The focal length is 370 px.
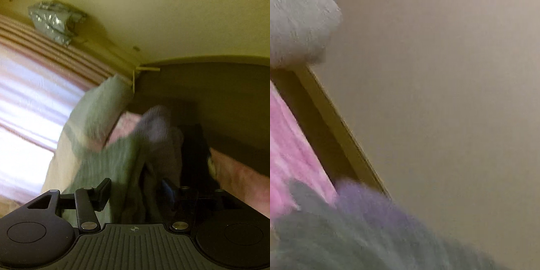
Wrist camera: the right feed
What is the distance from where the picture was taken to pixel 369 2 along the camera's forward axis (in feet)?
4.492

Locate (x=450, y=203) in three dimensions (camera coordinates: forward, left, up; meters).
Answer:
(1.272, -0.158, -0.234)

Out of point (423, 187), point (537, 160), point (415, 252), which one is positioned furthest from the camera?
point (423, 187)

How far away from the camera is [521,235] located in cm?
115.8

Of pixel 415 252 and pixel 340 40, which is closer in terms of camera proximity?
pixel 415 252

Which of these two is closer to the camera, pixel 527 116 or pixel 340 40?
pixel 527 116

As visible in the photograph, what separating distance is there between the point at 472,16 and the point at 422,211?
71.0cm

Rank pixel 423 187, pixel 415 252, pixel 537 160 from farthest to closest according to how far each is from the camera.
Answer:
pixel 423 187
pixel 537 160
pixel 415 252

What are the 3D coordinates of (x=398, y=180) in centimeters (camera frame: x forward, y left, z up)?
(136.2, 2.5, -16.7)

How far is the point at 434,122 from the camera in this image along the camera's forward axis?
1.283 meters

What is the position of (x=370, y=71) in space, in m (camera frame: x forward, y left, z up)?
(1.389, 0.128, 0.239)

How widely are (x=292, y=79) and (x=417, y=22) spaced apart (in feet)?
1.961

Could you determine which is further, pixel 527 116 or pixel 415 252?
pixel 527 116

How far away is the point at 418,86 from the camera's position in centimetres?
130.2

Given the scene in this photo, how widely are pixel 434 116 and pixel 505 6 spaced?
0.452 meters

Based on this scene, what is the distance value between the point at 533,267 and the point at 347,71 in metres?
0.990

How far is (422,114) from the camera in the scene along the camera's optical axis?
1.302 m

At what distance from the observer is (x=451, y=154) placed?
1263 millimetres

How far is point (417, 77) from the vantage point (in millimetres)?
1303

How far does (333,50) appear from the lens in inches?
57.43

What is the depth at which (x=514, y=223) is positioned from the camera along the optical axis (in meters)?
1.167

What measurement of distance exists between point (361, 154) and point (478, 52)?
588 millimetres

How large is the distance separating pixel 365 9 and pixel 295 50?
0.885 m
